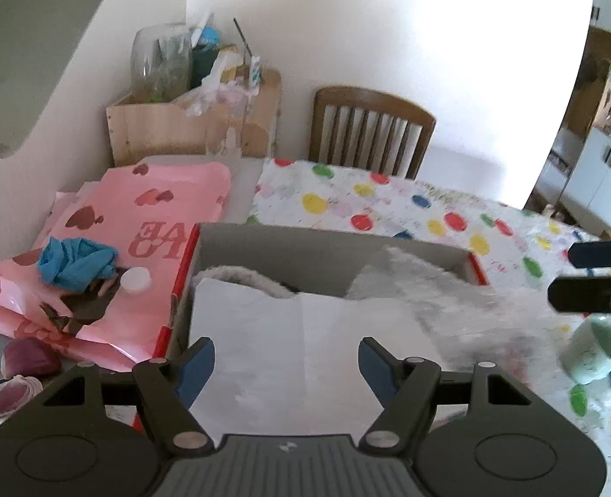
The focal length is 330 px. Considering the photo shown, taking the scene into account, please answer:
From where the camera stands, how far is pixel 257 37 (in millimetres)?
962

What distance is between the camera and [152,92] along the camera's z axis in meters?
0.59

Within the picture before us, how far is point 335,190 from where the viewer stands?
557 mm

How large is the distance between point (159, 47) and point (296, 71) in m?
0.63

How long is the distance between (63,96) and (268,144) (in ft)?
1.34

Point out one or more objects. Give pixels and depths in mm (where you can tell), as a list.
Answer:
- pink bag [146, 227]: 407 mm
- white paper sheet [290, 346]: 195 mm
- bright blue cloth [76, 262]: 302 mm
- open grey cardboard box [325, 247]: 309 mm
- mint-green mug [596, 346]

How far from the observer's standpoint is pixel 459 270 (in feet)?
1.06

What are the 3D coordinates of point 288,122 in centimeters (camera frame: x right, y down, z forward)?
(-5.9, -47.7, 117.9)

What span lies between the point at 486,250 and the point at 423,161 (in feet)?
2.92

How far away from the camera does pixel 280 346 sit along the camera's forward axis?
7.66 inches

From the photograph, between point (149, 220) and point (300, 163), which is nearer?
point (149, 220)

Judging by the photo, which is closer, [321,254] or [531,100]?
[321,254]

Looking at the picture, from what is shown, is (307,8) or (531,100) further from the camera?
(531,100)

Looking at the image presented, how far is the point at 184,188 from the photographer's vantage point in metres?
0.47

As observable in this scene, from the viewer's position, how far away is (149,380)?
0.257 ft

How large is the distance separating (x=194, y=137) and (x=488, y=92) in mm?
1145

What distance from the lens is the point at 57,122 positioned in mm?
400

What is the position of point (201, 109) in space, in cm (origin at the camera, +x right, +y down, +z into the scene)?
(-16.6, -22.9, 48.4)
